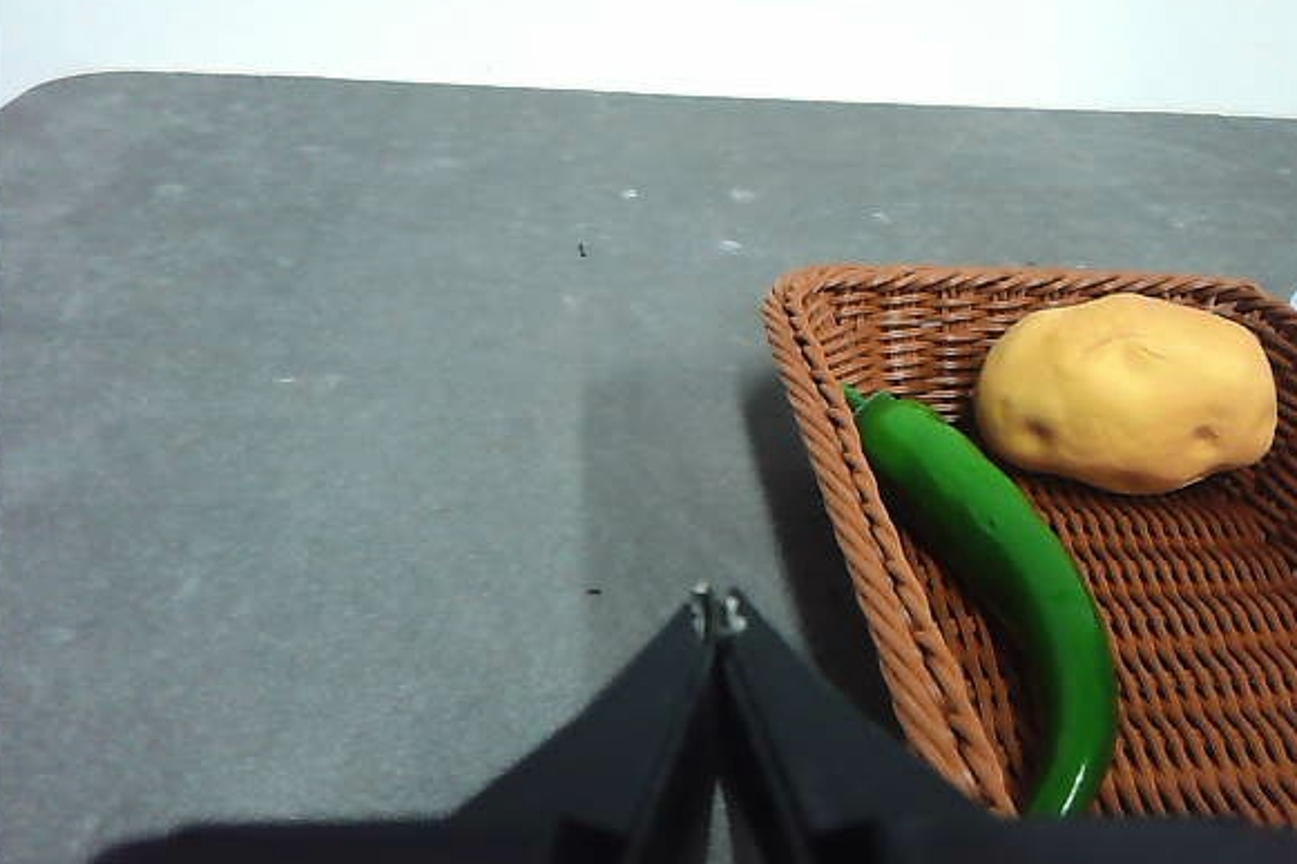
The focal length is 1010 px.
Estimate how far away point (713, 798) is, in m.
0.120
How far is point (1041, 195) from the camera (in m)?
0.633
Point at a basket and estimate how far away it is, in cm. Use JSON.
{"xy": [1253, 590], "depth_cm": 31.2}
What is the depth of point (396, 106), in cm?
66.9
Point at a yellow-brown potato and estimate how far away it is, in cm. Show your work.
Position in the image: (1119, 394)
Edges: (1126, 295), (1126, 492)
Apparent span = 492 − 295 = 197 px
Actual span ≈ 6.5 cm
Distance = focal length × actual span / apparent span = 1010 × 6.5 / 197 = 33.3 cm
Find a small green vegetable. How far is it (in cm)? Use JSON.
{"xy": [961, 501], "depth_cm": 29.3}
